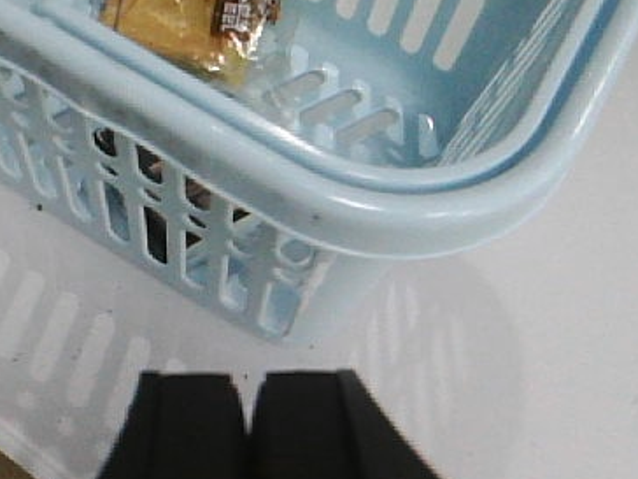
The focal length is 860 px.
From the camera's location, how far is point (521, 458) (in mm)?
385

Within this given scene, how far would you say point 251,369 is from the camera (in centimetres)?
38.1

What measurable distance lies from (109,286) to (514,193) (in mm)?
221

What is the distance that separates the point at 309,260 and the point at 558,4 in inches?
5.32

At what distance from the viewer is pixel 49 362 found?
36.5 cm

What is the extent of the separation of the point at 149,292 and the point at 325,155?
19.7 centimetres

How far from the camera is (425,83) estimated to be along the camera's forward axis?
45.2cm

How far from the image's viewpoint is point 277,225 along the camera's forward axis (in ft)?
0.726

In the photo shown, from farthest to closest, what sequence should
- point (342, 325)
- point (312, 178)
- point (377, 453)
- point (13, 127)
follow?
point (342, 325) > point (13, 127) > point (312, 178) > point (377, 453)

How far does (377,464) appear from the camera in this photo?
0.296 feet

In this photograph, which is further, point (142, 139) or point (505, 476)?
point (505, 476)

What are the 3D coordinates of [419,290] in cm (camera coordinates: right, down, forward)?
(4.7, 2.4, 41.5)

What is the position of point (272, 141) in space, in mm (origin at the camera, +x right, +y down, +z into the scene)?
(-11, -24, 212)

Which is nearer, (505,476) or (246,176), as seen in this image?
(246,176)

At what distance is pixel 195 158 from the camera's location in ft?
0.713

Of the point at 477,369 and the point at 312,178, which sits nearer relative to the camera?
the point at 312,178

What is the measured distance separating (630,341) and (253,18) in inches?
9.07

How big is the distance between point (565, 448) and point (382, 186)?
22.4cm

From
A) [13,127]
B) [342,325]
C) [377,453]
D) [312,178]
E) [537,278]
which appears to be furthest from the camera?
[537,278]

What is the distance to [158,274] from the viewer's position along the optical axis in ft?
1.256

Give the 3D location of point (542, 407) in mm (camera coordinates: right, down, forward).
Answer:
(98, 74, 398)

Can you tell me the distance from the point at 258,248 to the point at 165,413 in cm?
19.4

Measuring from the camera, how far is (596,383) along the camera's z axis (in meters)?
0.409
